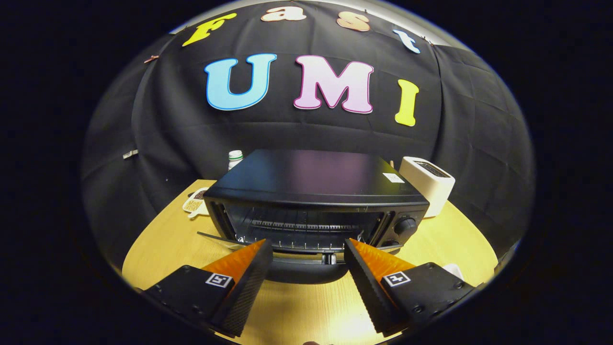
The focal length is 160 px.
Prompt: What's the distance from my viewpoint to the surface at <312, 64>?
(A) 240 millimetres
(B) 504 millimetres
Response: B

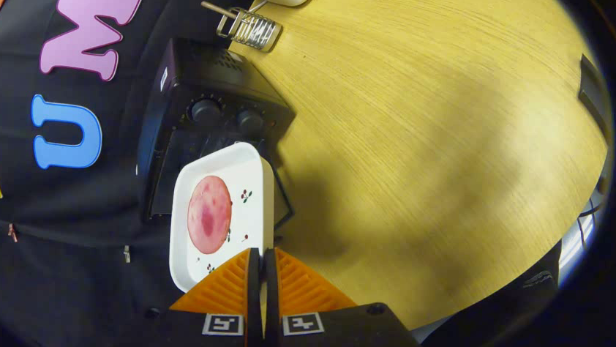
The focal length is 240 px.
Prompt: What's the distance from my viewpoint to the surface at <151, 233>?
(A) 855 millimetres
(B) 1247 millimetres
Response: A

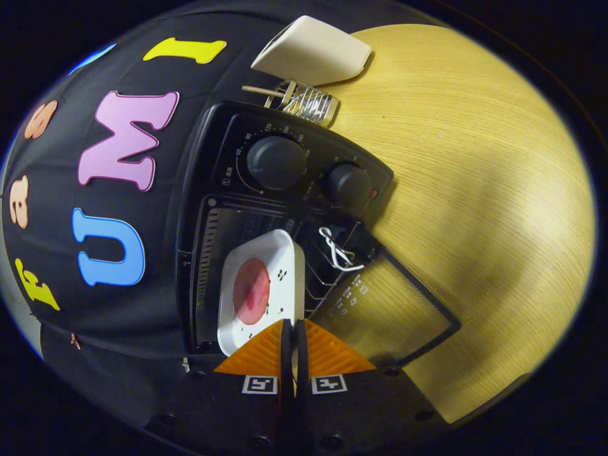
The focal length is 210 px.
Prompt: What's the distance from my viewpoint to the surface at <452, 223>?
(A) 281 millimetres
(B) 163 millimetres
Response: B

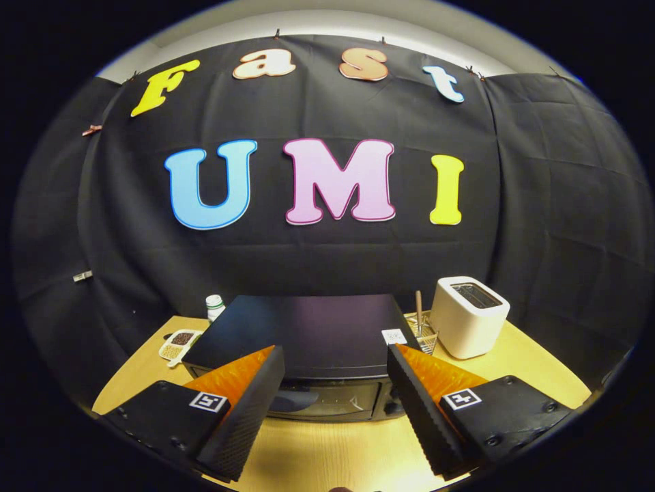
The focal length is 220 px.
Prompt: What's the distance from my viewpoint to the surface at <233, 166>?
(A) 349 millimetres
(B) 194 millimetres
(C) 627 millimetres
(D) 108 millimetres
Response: C

